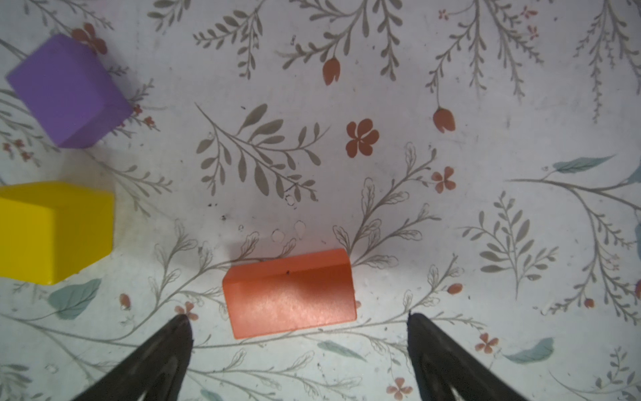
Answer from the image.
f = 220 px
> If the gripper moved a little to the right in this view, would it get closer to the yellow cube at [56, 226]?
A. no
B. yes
A
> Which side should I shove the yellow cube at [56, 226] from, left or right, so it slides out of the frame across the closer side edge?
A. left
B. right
B
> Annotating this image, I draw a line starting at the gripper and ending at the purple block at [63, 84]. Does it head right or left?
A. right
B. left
B
